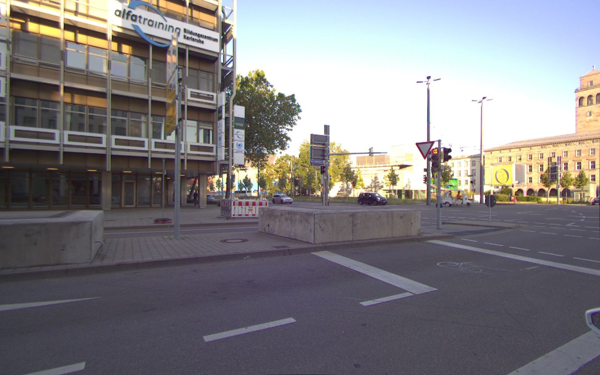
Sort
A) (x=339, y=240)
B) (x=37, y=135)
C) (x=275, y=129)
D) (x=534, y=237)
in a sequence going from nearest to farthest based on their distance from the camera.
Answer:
(x=339, y=240) → (x=534, y=237) → (x=37, y=135) → (x=275, y=129)

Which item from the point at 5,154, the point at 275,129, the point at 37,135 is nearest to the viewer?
the point at 5,154

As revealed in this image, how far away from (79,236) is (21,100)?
2207 centimetres

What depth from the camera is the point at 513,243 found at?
28.1 feet

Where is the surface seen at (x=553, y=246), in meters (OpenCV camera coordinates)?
(6.77, 1.46, 8.28)

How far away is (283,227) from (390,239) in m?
3.06

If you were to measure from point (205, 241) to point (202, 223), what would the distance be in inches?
301

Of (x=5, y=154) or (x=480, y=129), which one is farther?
(x=480, y=129)

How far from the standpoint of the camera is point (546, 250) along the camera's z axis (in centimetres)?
766

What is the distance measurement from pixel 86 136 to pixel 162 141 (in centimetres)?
481

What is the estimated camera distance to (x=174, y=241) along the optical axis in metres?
7.83

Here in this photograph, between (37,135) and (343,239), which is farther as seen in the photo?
(37,135)

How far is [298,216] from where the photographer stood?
8.19 m

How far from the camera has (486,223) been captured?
1344 cm

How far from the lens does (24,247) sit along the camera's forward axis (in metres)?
4.94

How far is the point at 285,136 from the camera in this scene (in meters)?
39.6

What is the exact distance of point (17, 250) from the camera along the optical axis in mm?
4890

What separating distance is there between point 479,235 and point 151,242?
9623mm

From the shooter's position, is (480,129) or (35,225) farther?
(480,129)

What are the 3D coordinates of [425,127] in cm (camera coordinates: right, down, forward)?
(1471, -712, 3664)

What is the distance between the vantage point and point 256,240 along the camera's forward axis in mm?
8040

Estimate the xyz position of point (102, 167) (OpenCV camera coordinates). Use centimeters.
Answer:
(-1558, -162, 2394)

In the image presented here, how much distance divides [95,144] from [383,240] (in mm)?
21354
